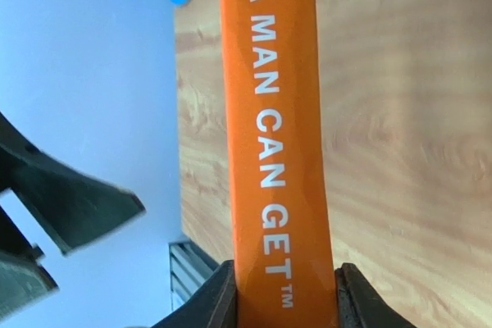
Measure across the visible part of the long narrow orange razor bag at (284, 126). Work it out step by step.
True span ~ 2.2 cm
Opposite edges: (228, 130), (320, 125)
Span in the image = sqrt((320 - 228)**2 + (130 - 125)**2) = 92 px
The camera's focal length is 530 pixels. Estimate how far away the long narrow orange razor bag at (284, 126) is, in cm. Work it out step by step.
Distance from the camera = focal length * true span / span in the image = 530 * 2.2 / 92 = 12.7 cm
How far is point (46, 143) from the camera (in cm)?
71.0
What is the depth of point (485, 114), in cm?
24.2
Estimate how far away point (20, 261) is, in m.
0.225
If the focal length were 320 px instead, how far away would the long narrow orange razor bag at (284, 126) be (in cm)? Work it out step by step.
Distance from the camera = focal length * true span / span in the image = 320 * 2.2 / 92 = 7.7 cm
